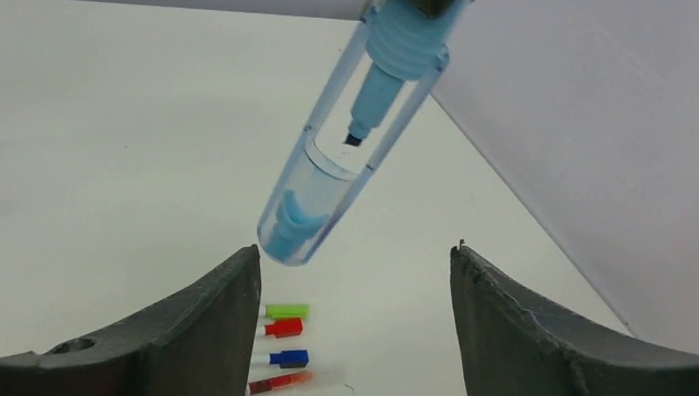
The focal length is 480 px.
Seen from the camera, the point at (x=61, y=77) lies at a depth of 53.6 cm.
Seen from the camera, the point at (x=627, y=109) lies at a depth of 58.7 cm.
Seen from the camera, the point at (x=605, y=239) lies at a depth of 63.3 cm.
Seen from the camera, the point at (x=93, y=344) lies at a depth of 7.6 cm.
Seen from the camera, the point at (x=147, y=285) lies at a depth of 41.3 cm.
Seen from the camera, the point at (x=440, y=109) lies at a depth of 79.3 cm.
